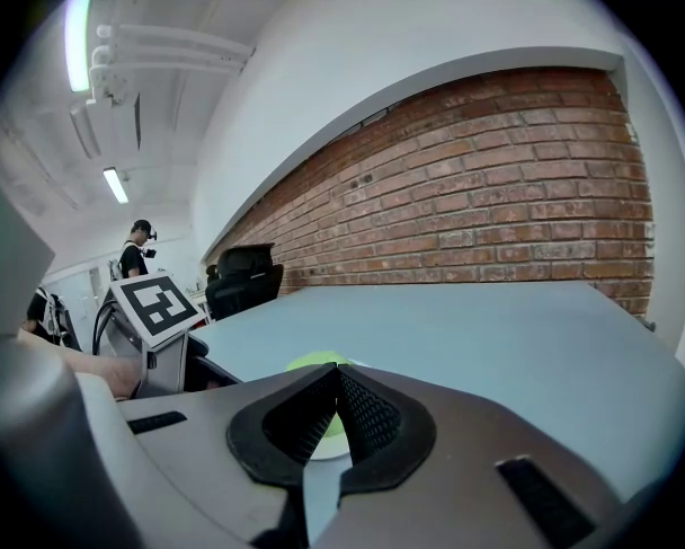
the surface at (406, 357) range from camera: 240 millimetres
measured distance the surface at (420, 153) to the surface at (406, 357): 602 millimetres
lens-to-surface at (249, 331) distance: 446 millimetres
the surface at (192, 173) distance from lens: 2380 millimetres
the surface at (420, 153) distance to camera: 473 millimetres
the surface at (308, 147) camera range: 630 millimetres
the surface at (439, 161) depth estimate: 444 millimetres
